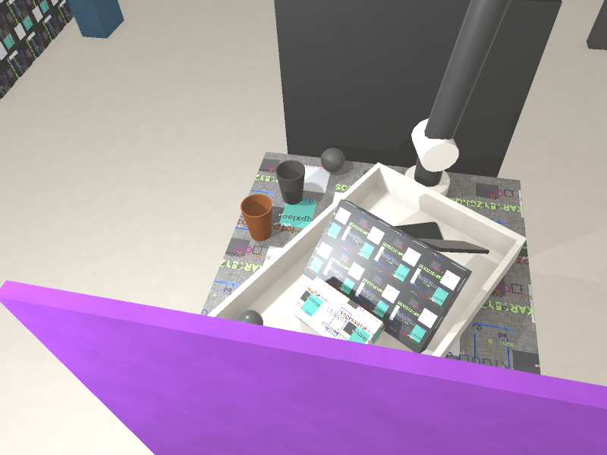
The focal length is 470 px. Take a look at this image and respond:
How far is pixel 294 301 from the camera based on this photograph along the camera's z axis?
1.049 m

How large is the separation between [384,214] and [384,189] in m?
0.087

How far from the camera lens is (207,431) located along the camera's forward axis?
28.03 inches

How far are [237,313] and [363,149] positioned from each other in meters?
0.835

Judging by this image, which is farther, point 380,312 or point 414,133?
point 414,133

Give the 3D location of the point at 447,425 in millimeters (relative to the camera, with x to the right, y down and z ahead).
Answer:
(149, 205, 489)

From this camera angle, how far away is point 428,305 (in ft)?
2.975

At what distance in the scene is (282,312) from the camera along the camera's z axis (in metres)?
1.033

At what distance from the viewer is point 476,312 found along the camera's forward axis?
1.000 metres

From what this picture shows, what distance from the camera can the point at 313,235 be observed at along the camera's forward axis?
1115mm

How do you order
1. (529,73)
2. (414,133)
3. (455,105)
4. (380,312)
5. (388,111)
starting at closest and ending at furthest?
(380,312) → (455,105) → (414,133) → (529,73) → (388,111)

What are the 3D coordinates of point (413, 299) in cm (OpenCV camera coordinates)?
(21.5, 14.1, 92.1)

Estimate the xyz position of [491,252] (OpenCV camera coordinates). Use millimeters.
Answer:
(443, 58, 1113)

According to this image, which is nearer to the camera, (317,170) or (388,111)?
(317,170)

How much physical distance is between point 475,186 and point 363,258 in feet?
1.538

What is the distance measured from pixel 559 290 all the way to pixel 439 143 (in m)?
1.338

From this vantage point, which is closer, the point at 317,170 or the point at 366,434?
the point at 366,434

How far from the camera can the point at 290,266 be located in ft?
3.612

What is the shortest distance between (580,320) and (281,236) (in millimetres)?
1480

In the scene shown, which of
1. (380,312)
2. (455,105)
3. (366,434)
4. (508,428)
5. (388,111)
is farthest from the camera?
(388,111)

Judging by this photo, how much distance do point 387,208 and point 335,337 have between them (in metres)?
0.426

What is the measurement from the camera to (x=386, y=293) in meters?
0.949

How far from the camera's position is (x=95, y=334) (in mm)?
506
